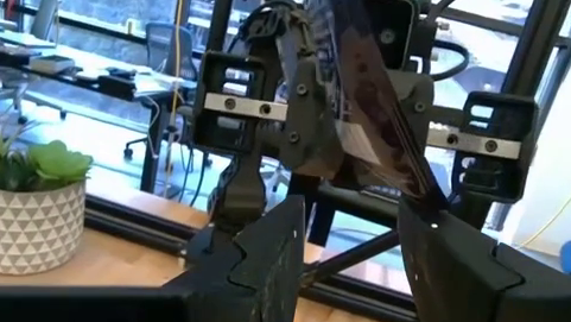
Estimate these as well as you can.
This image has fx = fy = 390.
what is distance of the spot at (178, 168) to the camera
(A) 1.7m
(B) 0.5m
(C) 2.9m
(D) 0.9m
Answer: C
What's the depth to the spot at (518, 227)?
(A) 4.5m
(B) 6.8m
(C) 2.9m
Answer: C
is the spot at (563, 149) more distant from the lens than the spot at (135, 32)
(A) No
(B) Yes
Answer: A
